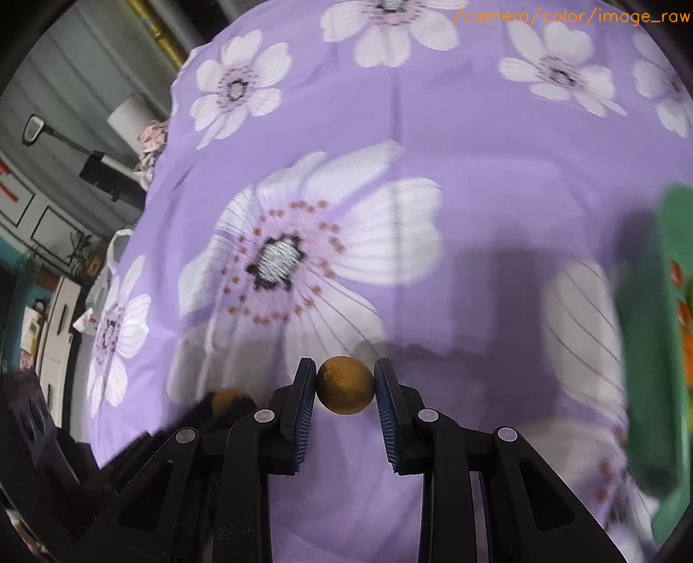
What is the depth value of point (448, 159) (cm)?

16.4 cm

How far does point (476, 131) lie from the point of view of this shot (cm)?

18.8 cm

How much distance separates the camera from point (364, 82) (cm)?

29.8 cm

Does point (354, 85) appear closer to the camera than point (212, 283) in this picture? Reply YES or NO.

NO

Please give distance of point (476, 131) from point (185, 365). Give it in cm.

31.3 cm

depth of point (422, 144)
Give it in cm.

19.1 cm

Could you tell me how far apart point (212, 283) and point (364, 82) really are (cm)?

34.8 cm

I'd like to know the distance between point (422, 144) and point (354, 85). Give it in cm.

21.8 cm

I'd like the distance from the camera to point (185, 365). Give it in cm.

16.9 cm

